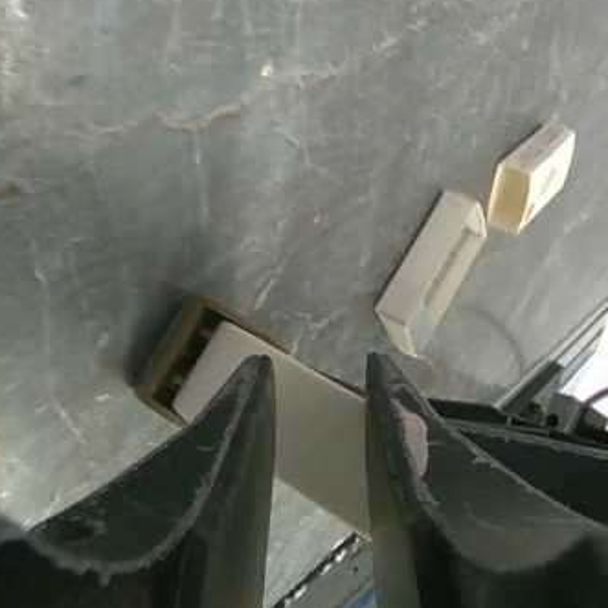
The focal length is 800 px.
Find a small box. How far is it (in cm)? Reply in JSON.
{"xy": [425, 283], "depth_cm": 28.6}
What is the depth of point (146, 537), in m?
0.069
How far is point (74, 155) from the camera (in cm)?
14.2
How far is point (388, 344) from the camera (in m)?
0.310
